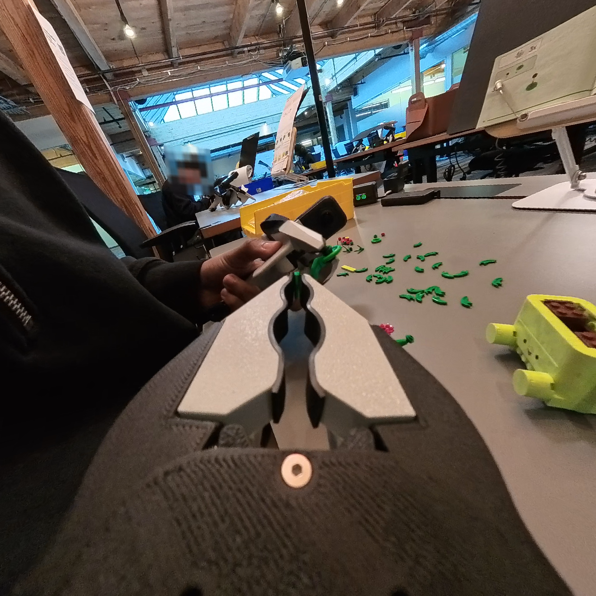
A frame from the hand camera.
Question: Range to the point at <521, 304>?
A) 12.6cm B) 44.7cm C) 23.7cm D) 6.7cm
Answer: C) 23.7cm

Question: closer one? the point at <286, 226> / the point at <206, 245>
A) the point at <286, 226> B) the point at <206, 245>
Answer: A) the point at <286, 226>

Question: How far from the camera would you say the point at <98, 306> is?
A) 19.0cm B) 4.7cm C) 9.4cm D) 2.3cm
Answer: A) 19.0cm

Question: What depth would a depth sensor at the camera report for the point at <191, 388>?
A) 4.6cm B) 7.0cm C) 3.1cm D) 10.6cm
Answer: B) 7.0cm

Question: Which is closer to the camera if you compare the point at <138, 83> and the point at <201, 227>?
A) the point at <138, 83> B) the point at <201, 227>
Answer: B) the point at <201, 227>

